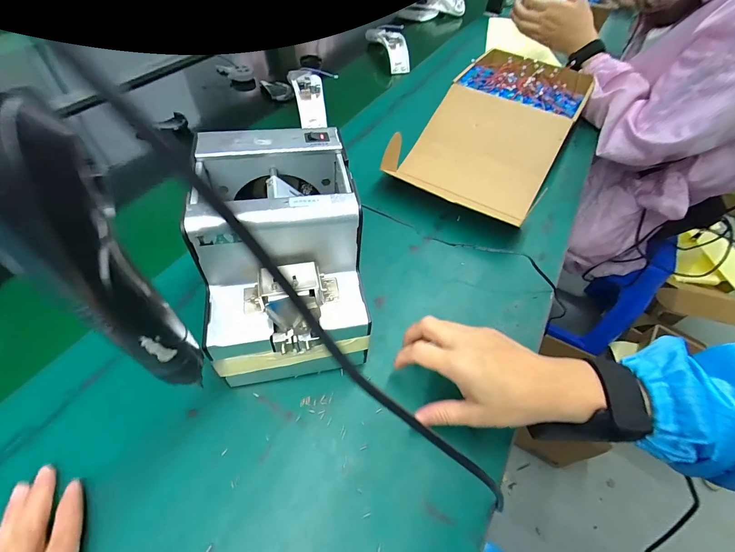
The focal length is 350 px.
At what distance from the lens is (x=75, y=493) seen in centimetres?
25.3

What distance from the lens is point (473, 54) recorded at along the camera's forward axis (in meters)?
0.769

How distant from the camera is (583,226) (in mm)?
751

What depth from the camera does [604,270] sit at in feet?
2.694

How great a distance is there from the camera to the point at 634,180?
68.2cm

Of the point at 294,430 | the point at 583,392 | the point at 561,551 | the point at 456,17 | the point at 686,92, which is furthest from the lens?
the point at 456,17

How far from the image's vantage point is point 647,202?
629 millimetres

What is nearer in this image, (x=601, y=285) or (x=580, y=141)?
(x=580, y=141)

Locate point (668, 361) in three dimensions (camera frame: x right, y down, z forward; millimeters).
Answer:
(208, 59, 242)

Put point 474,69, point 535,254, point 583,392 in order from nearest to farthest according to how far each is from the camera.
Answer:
point 583,392
point 535,254
point 474,69

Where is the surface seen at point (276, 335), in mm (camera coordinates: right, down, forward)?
(-69, 46, 267)

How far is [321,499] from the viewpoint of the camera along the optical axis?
0.269 meters

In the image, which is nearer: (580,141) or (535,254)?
(535,254)

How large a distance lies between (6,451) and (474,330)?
15.30 inches

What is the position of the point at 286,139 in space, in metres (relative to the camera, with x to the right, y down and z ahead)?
(-0.072, -0.121, 0.310)

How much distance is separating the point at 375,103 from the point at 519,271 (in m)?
0.430

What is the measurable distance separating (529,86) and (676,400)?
512 millimetres

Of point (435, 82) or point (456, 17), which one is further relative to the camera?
point (456, 17)

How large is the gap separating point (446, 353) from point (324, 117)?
0.459 meters

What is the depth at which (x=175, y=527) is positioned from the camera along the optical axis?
0.252 meters

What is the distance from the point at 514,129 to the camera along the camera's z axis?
51.4 centimetres

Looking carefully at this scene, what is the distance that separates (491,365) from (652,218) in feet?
2.054

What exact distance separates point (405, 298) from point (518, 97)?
0.387 meters
